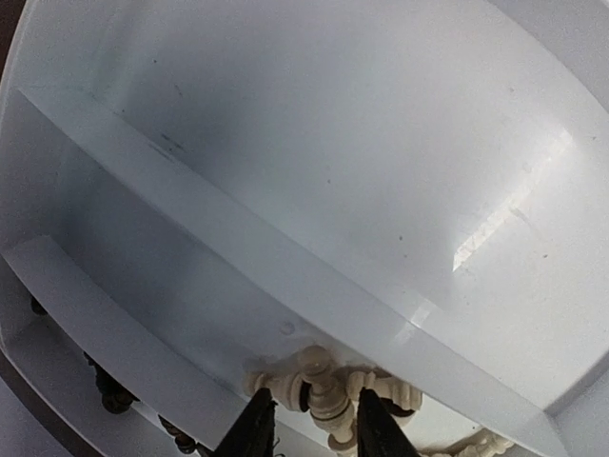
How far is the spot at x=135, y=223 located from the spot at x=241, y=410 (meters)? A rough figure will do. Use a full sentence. As the crow flies, the spot at x=135, y=223 to the spot at x=241, y=410 is 0.09 m.
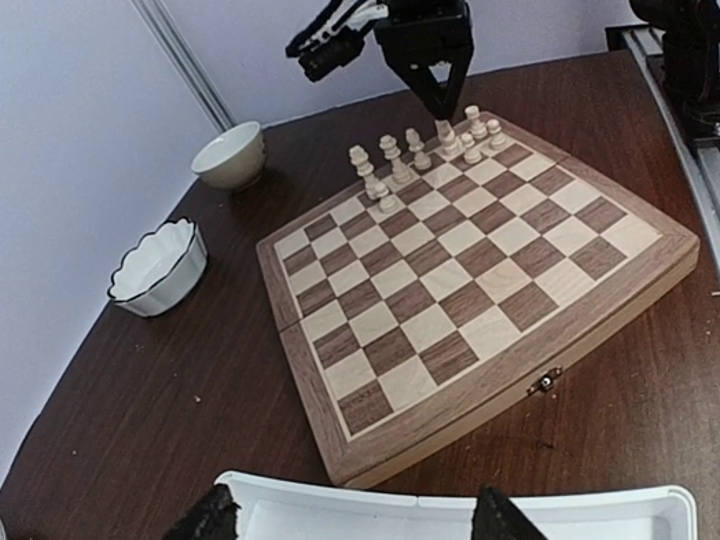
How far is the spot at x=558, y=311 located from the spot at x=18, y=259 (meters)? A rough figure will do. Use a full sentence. As the crow flies, the spot at x=558, y=311 to the spot at x=18, y=259 is 0.63 m.
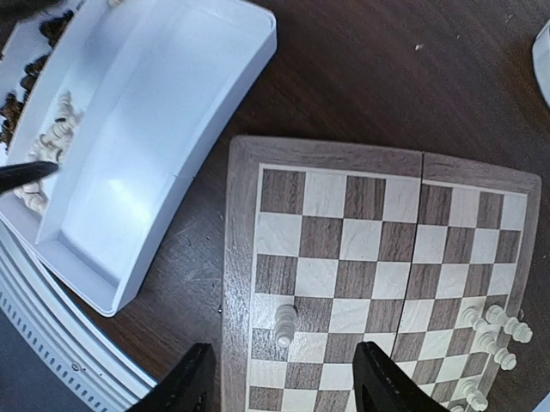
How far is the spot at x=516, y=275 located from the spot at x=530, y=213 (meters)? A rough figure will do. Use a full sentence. As the crow flies, the spot at x=516, y=275 to the spot at x=530, y=213 is 0.06 m.
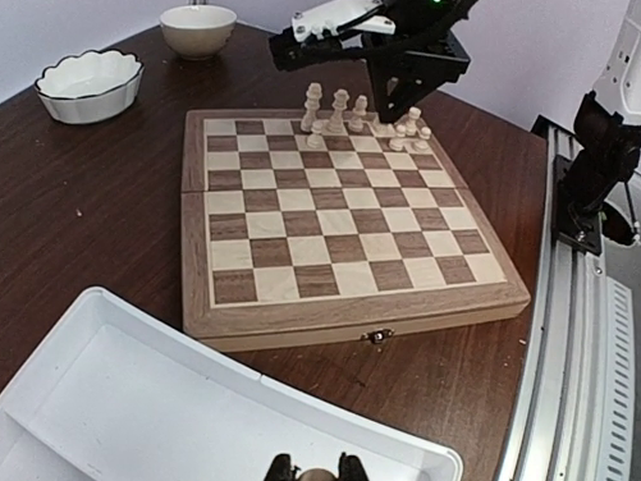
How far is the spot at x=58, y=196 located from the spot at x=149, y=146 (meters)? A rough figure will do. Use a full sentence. As the crow flies, the spot at x=58, y=196 to the spot at x=149, y=146 is 0.12 m.
